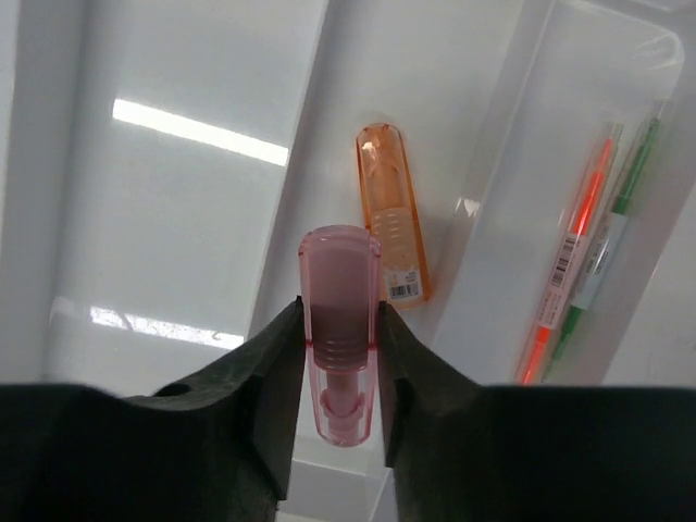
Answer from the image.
<question>Distance of the point at [481, 37] from camera < 40 centimetres?</question>
<answer>yes</answer>
<question>Distance of the point at [614, 208] from camera < 9 centimetres?</question>
<answer>no</answer>
<question>Distance of the point at [542, 370] from camera < 30 centimetres?</question>
<answer>yes</answer>
<question>Distance of the point at [492, 247] from camera < 9.8 centimetres?</question>
<answer>no</answer>
<question>Distance of the point at [668, 286] from camera < 10 centimetres?</question>
<answer>no</answer>
<question>Distance of the point at [35, 261] from camera < 37 centimetres?</question>
<answer>yes</answer>
<question>Measure the straight-line distance from the point at [35, 261] to the point at [542, 370].</question>
<answer>About 25.2 centimetres apart.</answer>
<question>What is the distance between the camera and the point at [88, 22]?</question>
<answer>That's 17.7 centimetres.</answer>
